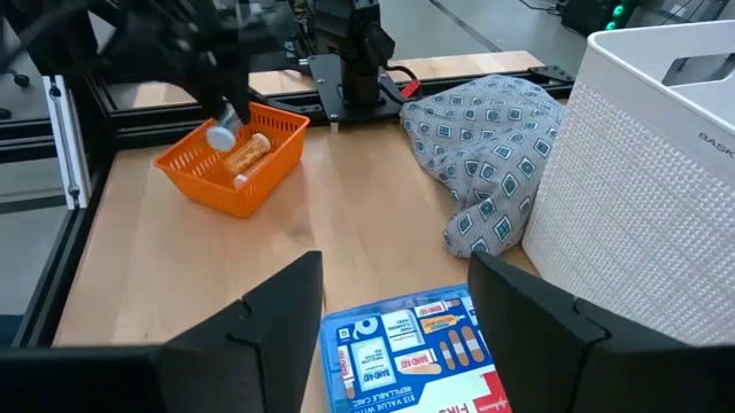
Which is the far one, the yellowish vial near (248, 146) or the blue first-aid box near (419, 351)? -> the yellowish vial
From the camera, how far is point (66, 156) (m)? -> 0.421m
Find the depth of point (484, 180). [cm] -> 37.2cm
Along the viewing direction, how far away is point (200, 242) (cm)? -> 39.7cm
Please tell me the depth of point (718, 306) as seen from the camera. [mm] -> 211mm
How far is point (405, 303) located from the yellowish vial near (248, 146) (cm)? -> 29.1cm
